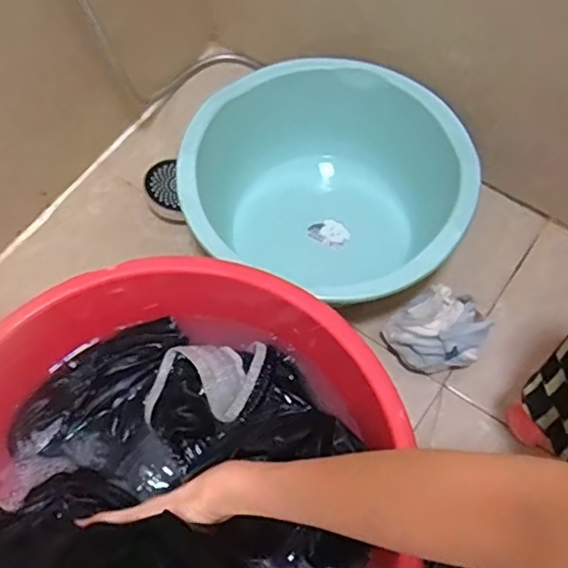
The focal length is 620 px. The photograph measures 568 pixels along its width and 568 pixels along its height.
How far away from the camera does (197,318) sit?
74.9 centimetres

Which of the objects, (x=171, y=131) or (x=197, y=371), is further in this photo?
(x=171, y=131)

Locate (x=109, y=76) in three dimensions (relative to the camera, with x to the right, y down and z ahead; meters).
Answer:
(-0.258, -0.305, 0.911)

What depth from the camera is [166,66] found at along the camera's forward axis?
1081mm

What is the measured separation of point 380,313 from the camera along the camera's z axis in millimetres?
863

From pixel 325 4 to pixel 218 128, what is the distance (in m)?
0.218

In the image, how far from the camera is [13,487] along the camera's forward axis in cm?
67.9

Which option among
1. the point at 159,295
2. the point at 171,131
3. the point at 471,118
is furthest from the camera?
the point at 171,131

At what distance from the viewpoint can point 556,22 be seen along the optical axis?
2.470ft

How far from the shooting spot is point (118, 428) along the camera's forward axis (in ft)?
2.321

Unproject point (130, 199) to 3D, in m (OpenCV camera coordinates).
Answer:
(-0.240, -0.132, 0.962)

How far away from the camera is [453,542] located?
37.0 cm

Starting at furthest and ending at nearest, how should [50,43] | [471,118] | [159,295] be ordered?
1. [471,118]
2. [50,43]
3. [159,295]

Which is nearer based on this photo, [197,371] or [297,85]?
[197,371]

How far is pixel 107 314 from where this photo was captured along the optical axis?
713mm

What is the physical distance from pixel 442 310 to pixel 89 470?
1.522 ft

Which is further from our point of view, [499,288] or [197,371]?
[499,288]

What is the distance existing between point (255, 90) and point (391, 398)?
0.466m

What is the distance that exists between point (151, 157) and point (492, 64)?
0.521 meters

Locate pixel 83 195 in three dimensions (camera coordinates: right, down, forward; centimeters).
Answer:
(-31.5, -13.9, 96.5)

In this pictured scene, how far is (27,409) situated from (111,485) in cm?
14.2

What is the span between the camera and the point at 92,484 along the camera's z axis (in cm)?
66.6

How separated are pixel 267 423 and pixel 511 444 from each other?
1.129 ft
